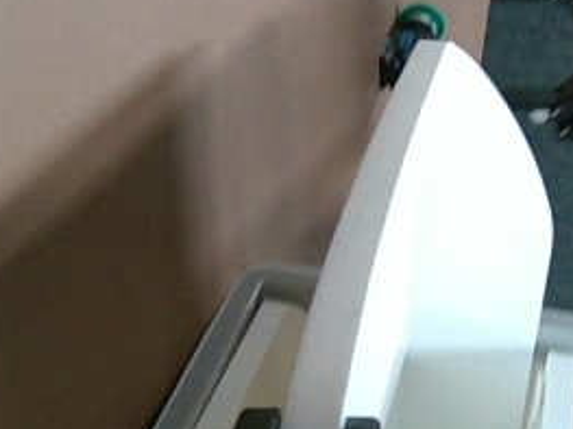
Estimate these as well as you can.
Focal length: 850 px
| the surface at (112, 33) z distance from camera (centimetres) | 25.9 |
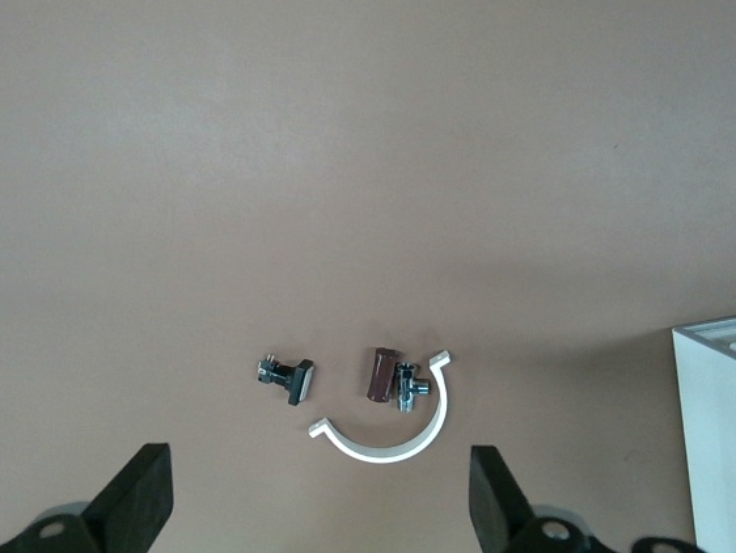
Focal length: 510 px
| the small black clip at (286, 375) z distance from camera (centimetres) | 62.0 |
